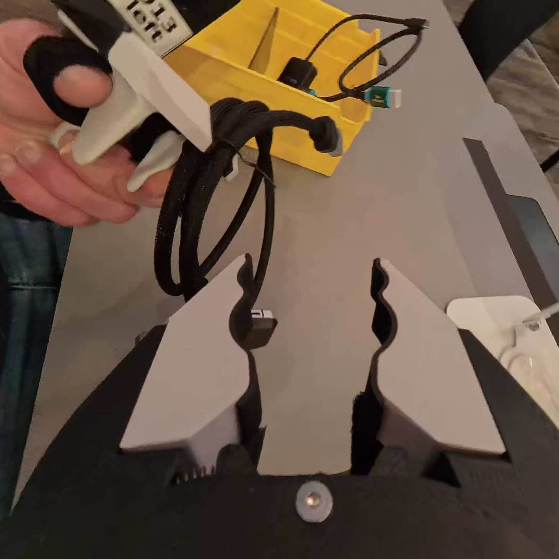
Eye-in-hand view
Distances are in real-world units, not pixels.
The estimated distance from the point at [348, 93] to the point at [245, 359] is 375 mm.
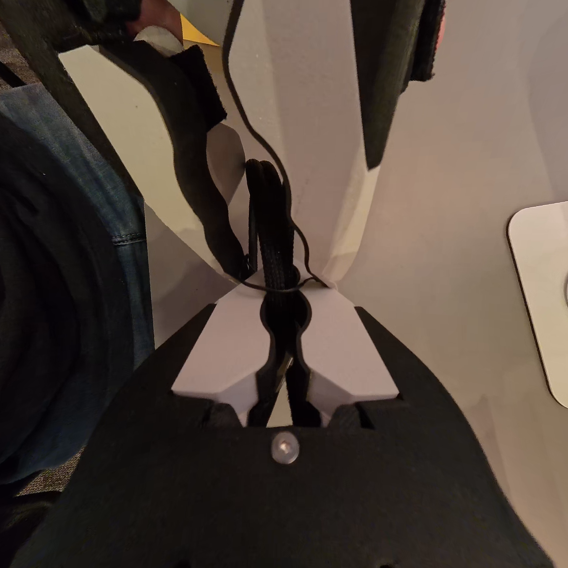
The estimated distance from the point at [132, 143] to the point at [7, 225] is 249 mm.
